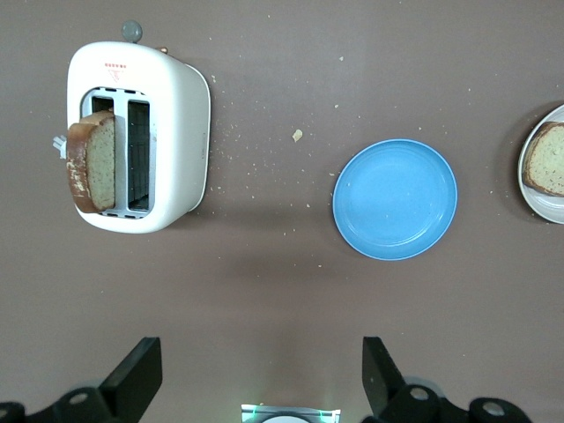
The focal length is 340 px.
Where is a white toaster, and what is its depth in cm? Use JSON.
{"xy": [157, 96], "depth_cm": 38.2}
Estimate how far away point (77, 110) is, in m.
0.386
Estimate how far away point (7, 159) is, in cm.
56.3
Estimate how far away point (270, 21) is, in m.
0.505
